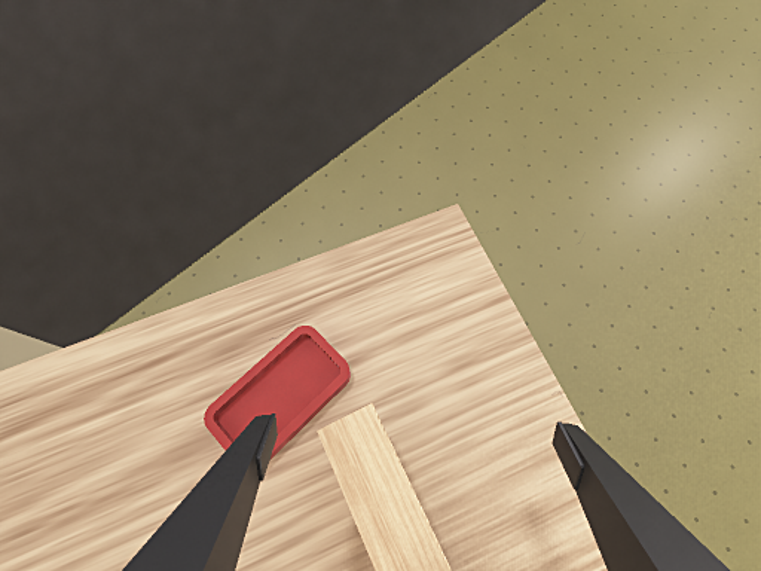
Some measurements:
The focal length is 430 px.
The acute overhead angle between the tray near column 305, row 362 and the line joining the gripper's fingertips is 46°.
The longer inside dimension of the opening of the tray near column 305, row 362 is 6.6 centimetres.
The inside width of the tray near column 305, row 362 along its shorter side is 3.2 centimetres.
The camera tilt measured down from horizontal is 68°.
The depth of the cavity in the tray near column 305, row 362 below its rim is 0.8 centimetres.
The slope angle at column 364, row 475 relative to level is 0°.
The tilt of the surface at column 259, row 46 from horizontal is 90°.
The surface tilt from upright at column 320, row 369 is 90°.
